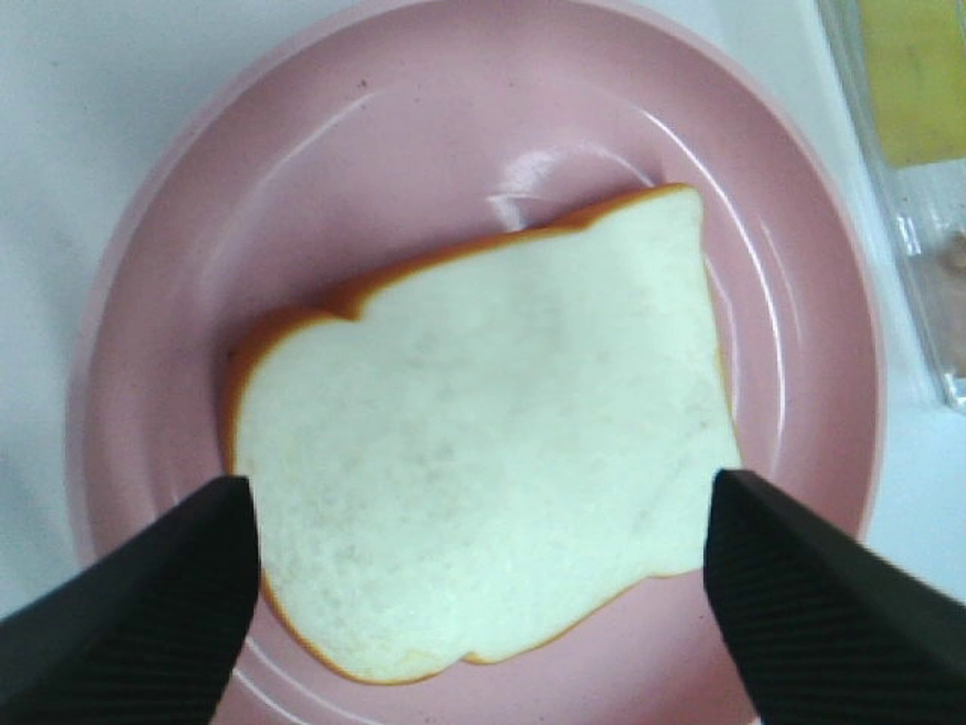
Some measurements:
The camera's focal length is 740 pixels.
[request] For alignment with the plate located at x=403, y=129, how much vertical motion in the tool frame does the gripper need?
[reply] 5.4 centimetres up
[request] If I'm looking through this camera, how far away is the plate?
[reply] 18.3 centimetres
[request] what's the side-to-side gap from the fingers to the plate
[reply] 1.7 centimetres left
